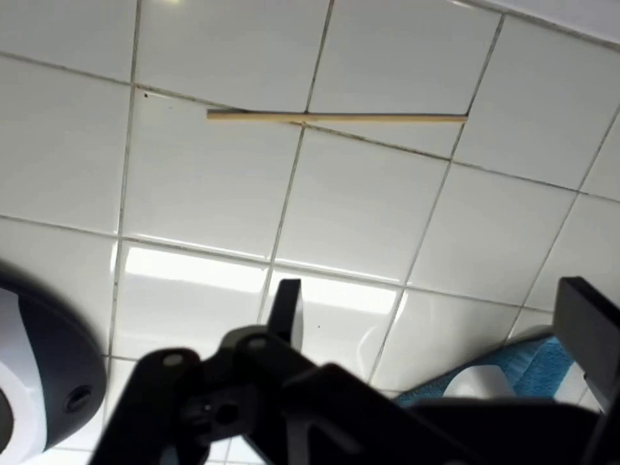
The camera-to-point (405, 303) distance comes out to 393 millimetres.
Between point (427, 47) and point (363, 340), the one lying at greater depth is point (363, 340).
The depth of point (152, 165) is 335 millimetres.
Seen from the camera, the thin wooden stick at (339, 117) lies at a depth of 325 millimetres.
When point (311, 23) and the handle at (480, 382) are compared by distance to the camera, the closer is point (311, 23).
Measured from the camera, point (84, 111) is 319 millimetres away.
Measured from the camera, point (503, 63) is 314 millimetres away.
